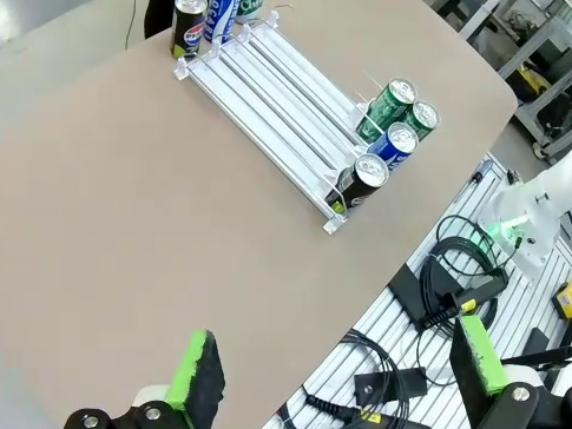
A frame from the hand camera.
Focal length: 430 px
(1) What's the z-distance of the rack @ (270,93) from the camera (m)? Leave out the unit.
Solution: 0.727
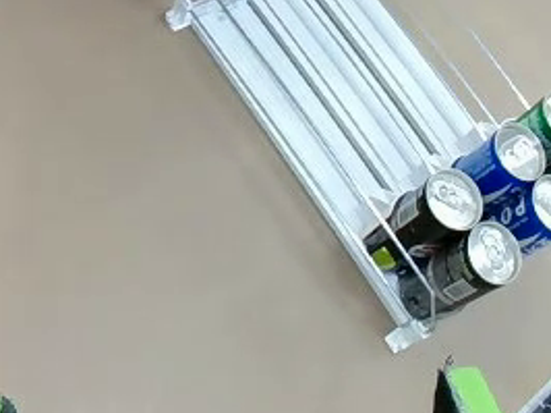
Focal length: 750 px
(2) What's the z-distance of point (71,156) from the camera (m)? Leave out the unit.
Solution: 0.613
